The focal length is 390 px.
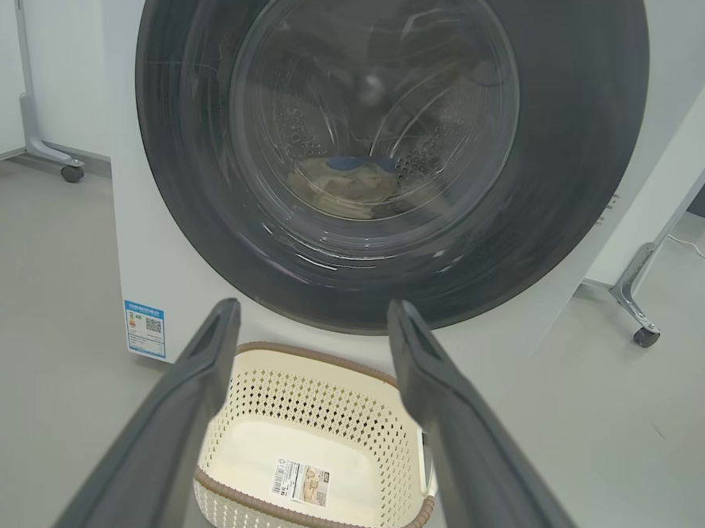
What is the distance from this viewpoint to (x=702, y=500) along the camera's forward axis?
722mm

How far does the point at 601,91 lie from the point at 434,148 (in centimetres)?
15.7

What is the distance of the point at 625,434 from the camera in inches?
32.19

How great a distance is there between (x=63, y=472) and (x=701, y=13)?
854 mm

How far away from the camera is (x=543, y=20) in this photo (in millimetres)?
335

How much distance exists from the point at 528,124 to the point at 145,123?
0.393m

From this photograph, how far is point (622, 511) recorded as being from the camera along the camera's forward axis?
0.659 metres

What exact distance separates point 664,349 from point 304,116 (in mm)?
1244

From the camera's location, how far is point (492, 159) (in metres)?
0.423

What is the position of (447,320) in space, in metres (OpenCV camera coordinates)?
(0.111, 0.068, 0.469)

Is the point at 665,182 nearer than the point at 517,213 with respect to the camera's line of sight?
No

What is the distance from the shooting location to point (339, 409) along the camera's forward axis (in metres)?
0.605

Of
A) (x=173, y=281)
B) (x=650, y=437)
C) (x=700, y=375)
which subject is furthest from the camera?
(x=700, y=375)

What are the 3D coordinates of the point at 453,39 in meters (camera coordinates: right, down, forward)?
(0.099, -0.219, 0.379)

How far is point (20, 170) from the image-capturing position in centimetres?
112.9

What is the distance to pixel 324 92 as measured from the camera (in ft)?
1.378

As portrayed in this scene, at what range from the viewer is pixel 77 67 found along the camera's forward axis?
1039 mm

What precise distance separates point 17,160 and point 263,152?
1.273 metres

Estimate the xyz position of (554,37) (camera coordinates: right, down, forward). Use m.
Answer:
(0.173, -0.194, 0.337)

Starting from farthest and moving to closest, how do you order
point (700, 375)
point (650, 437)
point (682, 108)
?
point (700, 375), point (650, 437), point (682, 108)

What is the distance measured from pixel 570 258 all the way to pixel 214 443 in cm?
52.0

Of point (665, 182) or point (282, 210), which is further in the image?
point (665, 182)

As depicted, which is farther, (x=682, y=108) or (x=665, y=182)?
(x=665, y=182)
